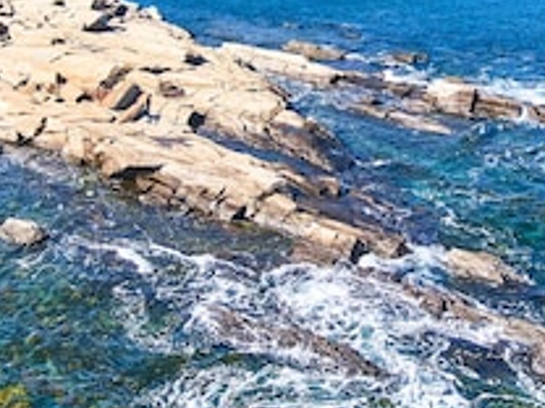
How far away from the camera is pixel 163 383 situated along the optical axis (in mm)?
29047

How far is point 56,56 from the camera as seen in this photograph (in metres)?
54.6

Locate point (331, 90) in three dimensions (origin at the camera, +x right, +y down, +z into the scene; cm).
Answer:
(348, -672, 5685)

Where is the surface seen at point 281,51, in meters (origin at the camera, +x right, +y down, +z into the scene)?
(0.64, -10.41, 65.44)

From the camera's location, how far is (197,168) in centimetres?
4169

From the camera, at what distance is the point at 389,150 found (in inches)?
1853

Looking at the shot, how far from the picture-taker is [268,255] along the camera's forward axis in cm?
3652

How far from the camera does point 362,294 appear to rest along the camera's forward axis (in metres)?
33.5

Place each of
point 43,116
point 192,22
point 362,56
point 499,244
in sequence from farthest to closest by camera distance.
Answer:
1. point 192,22
2. point 362,56
3. point 43,116
4. point 499,244

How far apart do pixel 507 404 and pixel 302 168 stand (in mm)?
18232

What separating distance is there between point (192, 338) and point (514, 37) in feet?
155

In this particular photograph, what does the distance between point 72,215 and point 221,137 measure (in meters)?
9.87

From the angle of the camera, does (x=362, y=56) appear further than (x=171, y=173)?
Yes

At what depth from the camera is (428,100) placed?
175ft

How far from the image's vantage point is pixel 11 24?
63761mm

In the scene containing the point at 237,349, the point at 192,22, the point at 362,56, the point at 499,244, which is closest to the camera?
the point at 237,349

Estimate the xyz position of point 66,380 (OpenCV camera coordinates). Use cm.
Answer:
(-598, 510, 2928)

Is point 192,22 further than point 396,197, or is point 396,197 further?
point 192,22

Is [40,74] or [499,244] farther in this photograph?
[40,74]

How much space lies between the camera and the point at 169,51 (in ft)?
183

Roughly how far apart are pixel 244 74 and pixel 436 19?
29.0 m

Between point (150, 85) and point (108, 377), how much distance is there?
24.2 meters

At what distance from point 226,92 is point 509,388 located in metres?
25.8
